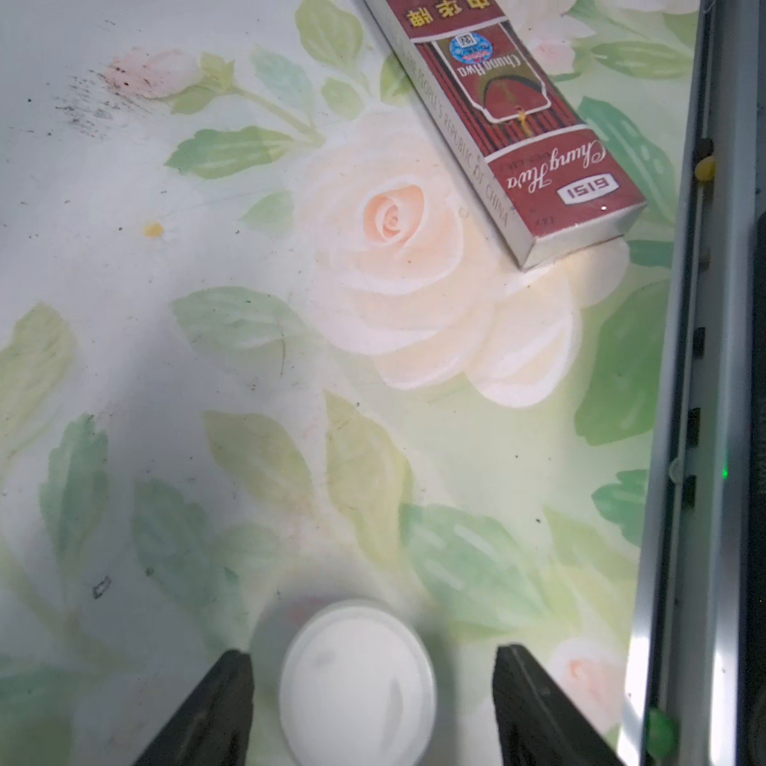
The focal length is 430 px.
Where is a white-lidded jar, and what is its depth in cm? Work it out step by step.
Position in the image: (358, 683)
Edges: (278, 683), (435, 683)
Apparent span = 435 - 278 = 157 px
True span: about 3.4 cm
Depth = focal length * true span / apparent span = 430 * 3.4 / 157 = 9.3 cm
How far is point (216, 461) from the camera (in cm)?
13.8
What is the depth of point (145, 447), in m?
0.14
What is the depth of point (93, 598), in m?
0.12
